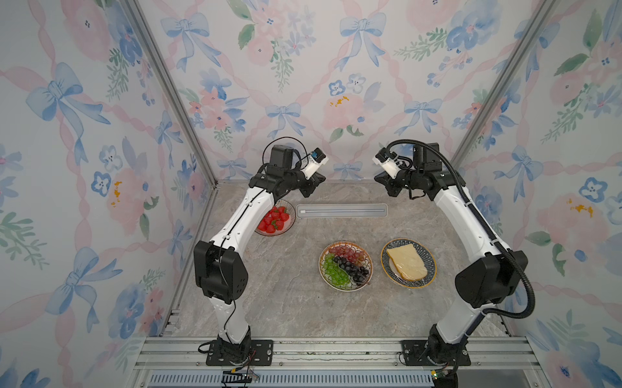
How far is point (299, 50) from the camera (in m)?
0.820
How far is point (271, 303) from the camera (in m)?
0.857
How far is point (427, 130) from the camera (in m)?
1.049
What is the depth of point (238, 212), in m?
0.549
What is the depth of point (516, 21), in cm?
75.6
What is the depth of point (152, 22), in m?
0.747
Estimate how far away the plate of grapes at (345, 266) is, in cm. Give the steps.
Edges: (345, 241), (345, 292)
Physical span ≈ 19.7 cm
Apparent span = 292 - 241 = 51 px
Focal length ≈ 240 px
Distance from the camera = focal length · physical span / apparent span = 240 · 19.7 / 51 = 92.7 cm
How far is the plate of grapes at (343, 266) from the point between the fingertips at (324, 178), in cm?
33.3
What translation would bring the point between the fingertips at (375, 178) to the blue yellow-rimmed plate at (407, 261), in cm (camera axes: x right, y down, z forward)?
14.3, 30.6, 8.4
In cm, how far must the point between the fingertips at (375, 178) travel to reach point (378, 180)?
1.7
